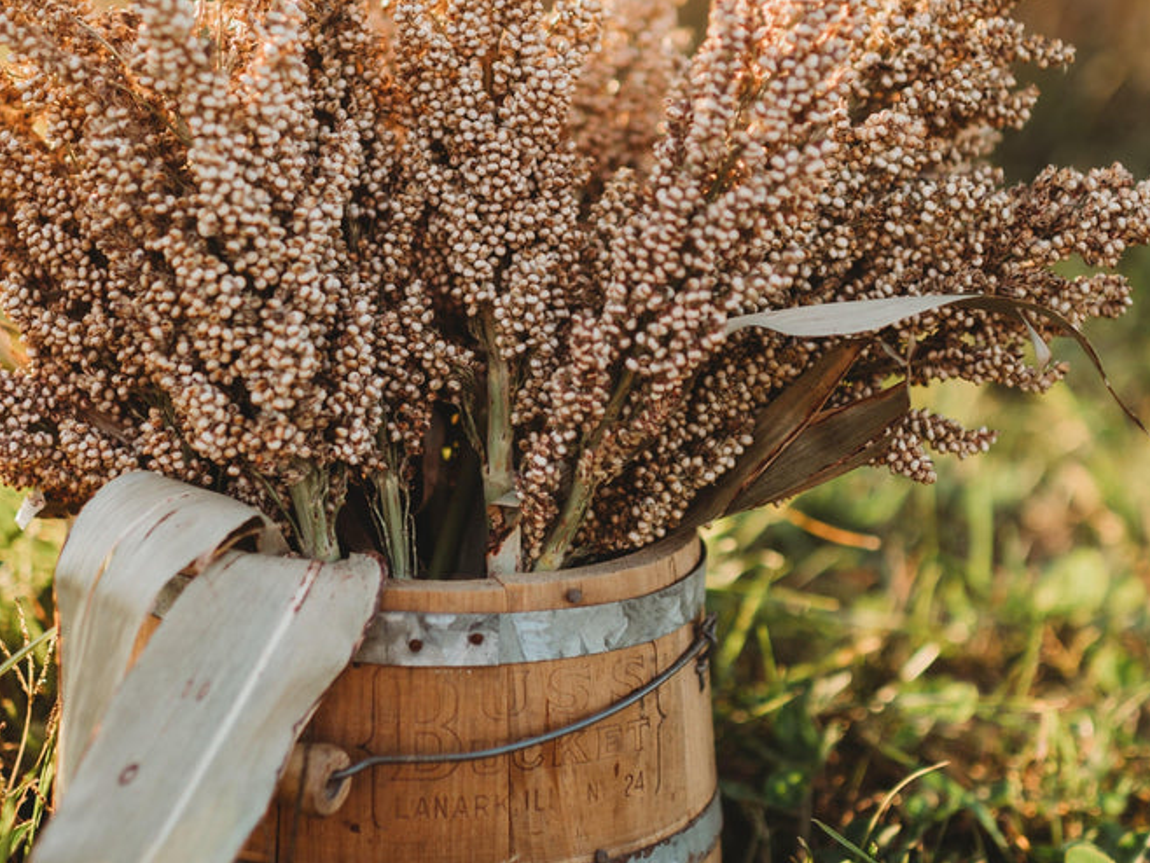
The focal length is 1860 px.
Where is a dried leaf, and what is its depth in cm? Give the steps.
Location: (128, 584)
Edge pixels: (58, 790), (184, 483)
Size in the image = sqrt((184 - 58)^2 + (790 - 483)^2) = 332 px
True size ≈ 12.4 cm
Depth = focal length * true size / size in the image = 1860 * 12.4 / 332 = 69.5 cm
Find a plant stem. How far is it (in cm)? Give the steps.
Location: (497, 439)
Edge pixels: (486, 308), (491, 556)
Size in the image = sqrt((491 - 486)^2 + (556 - 308)^2) = 248 px
True size ≈ 10.3 cm
Depth = focal length * true size / size in the image = 1860 * 10.3 / 248 = 77.2 cm
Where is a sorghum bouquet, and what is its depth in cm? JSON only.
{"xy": [455, 186], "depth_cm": 76.7}
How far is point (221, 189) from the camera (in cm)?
69.9
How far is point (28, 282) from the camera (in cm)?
78.0
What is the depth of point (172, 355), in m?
0.750
